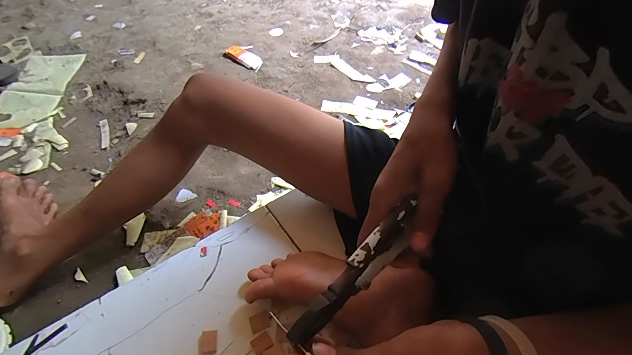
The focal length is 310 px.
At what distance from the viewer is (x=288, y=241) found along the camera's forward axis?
485 mm

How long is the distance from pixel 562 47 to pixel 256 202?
1.803ft

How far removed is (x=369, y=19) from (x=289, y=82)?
0.434 m

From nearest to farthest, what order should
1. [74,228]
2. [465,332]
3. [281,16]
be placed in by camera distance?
[465,332] → [74,228] → [281,16]

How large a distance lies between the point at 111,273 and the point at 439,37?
111.4 centimetres

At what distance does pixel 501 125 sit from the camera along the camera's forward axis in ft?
0.810

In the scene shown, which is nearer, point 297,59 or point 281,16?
point 297,59

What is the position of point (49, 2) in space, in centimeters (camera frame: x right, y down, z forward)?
(-105.6, -69.3, 123.9)

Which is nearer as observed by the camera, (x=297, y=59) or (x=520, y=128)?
(x=520, y=128)

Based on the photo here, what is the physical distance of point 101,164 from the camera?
78.1cm

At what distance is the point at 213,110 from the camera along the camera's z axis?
47.0cm

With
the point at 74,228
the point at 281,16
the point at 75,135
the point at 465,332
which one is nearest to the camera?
the point at 465,332

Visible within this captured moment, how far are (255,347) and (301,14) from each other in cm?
110.4

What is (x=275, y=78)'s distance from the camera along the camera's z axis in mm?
916

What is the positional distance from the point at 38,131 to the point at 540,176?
3.690ft

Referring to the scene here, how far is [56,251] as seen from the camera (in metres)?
0.510

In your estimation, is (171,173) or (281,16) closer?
(171,173)

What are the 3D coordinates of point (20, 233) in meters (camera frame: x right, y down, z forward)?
(-0.497, 0.095, 0.527)

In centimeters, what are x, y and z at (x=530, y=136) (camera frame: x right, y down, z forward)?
(16.7, -3.2, 24.3)

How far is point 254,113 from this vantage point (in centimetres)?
46.4

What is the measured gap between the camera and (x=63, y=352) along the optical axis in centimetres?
38.8

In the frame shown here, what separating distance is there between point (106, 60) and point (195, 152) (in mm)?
756

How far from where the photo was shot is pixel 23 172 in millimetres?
776
